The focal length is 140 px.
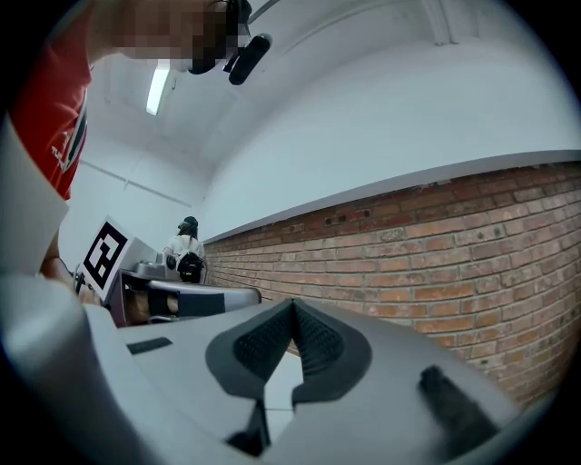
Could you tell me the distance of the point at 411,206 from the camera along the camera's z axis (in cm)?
46.1

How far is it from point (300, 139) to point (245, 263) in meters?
1.06

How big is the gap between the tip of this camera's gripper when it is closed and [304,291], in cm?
63.3

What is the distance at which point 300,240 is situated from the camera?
79.8 cm

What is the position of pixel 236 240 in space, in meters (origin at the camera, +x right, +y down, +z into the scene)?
(-0.567, 0.084, 1.340)

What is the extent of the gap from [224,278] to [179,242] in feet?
1.92

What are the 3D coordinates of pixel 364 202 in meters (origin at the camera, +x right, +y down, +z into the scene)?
(0.349, -0.140, 0.608)

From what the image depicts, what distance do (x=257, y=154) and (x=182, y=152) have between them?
7.660 feet

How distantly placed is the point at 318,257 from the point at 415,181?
21.85 inches

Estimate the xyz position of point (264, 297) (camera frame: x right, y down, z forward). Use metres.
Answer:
(-0.182, 0.435, 0.851)

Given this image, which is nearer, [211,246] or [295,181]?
[295,181]

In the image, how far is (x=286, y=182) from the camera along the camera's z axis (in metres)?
0.81

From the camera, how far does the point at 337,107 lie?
72.4 cm

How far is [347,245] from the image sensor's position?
610 mm

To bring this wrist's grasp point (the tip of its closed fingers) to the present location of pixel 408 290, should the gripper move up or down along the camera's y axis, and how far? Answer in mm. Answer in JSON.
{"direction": "down", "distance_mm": 162}

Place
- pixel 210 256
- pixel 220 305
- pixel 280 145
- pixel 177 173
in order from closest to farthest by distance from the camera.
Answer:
pixel 220 305
pixel 280 145
pixel 210 256
pixel 177 173

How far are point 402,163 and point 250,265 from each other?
112.9cm

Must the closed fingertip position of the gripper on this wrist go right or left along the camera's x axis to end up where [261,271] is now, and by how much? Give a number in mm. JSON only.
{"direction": "left", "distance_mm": 208}

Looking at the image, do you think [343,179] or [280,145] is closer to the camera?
[343,179]

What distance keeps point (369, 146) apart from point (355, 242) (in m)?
0.45

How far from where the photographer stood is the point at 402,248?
1.480 ft

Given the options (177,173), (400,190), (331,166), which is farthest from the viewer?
(177,173)

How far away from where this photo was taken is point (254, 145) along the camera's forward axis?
56.82 inches

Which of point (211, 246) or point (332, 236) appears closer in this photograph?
point (332, 236)

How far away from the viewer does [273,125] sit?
50.82 inches

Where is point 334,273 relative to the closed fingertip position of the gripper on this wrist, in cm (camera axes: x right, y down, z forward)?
(20.5, 14.2, 50.3)

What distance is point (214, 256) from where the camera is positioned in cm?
164.0
